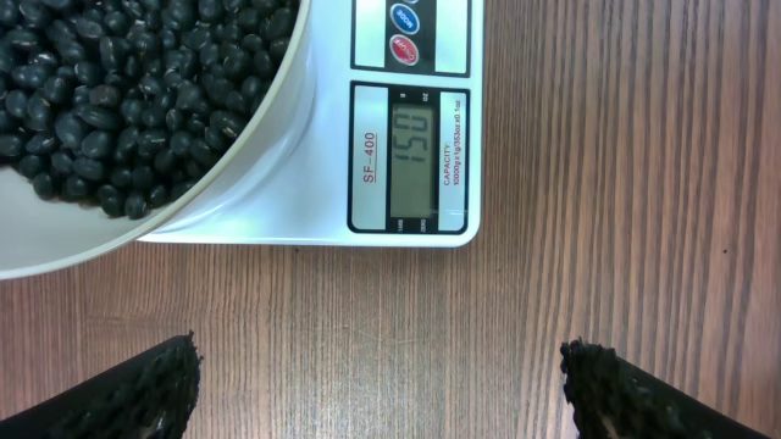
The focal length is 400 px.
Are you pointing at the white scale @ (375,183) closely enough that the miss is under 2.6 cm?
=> yes
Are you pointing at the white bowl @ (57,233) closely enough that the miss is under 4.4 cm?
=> no
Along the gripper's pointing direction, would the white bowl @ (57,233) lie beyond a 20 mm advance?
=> yes
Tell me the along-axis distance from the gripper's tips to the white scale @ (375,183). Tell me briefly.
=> Along the tool axis, the white scale @ (375,183) sits beyond the tool tip by 9.6 cm.
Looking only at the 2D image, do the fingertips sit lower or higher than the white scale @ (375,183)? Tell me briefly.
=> The fingertips are lower in the 2D image.
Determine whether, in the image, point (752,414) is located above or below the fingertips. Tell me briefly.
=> In the image, point (752,414) is below the fingertips.
